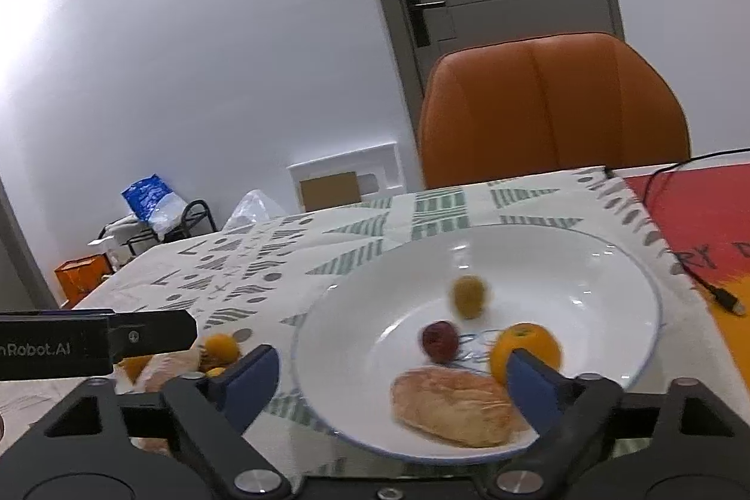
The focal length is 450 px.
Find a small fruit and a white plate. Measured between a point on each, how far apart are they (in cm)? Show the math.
Small fruit: at (438, 338), depth ≈ 24.9 cm
White plate: at (568, 281), depth ≈ 27.3 cm
Offset across the image ≈ 9.3 cm
Depth offset = 27.3 − 24.9 = 2.4 cm
Distance = √(offset across the image² + depth offset²) = √(9.3² + 2.4²) = 9.6 cm
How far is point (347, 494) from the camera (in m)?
0.055
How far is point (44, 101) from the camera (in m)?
1.838
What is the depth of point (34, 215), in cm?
216.4
